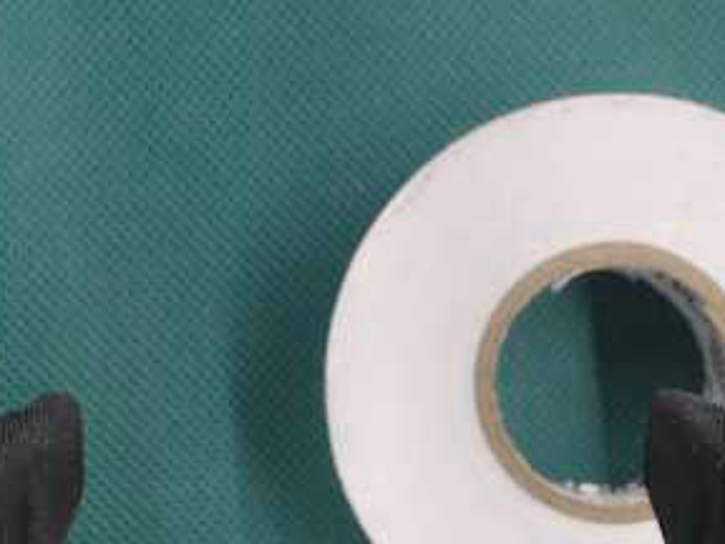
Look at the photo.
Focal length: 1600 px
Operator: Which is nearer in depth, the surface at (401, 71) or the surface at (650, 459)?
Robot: The surface at (650, 459)
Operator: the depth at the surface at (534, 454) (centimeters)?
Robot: 22.6 cm
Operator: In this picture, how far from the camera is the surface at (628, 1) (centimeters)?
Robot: 23.0 cm
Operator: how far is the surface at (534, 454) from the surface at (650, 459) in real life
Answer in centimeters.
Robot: 6.6 cm
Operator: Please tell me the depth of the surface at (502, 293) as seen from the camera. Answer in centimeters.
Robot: 21.0 cm
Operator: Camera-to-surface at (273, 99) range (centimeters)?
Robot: 22.7 cm
